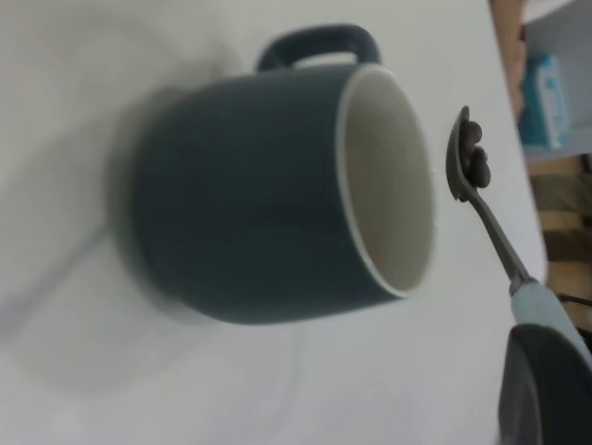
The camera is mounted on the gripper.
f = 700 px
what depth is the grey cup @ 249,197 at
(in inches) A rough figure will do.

9 in

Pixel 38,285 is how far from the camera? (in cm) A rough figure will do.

23 cm

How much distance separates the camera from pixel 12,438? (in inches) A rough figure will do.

8 in

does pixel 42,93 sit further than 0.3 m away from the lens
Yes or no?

No

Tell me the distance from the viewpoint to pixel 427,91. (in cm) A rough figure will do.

54 cm

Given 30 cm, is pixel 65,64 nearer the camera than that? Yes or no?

Yes

